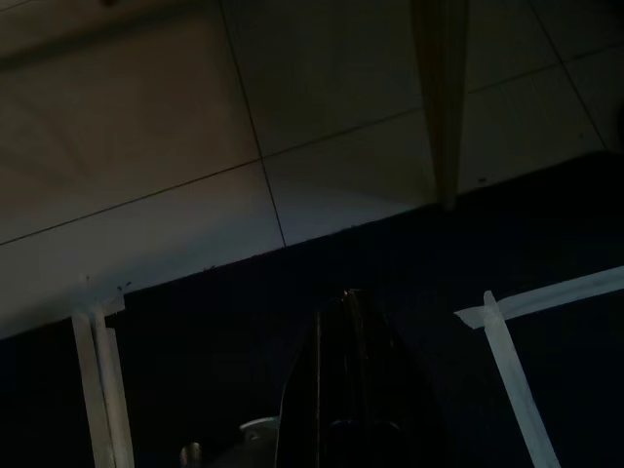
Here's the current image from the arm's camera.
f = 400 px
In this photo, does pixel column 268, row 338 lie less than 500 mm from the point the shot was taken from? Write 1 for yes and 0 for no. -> 0
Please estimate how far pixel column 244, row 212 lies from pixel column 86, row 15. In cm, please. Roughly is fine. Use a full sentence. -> The Euclidean distance from pixel column 244, row 212 to pixel column 86, row 15 measures 61 cm.
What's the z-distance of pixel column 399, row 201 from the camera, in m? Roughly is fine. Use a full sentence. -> Relative to the camera, pixel column 399, row 201 sits at a depth of 0.63 m.
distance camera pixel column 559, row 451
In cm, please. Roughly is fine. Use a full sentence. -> Pixel column 559, row 451 appears at a camera distance of 49 cm.
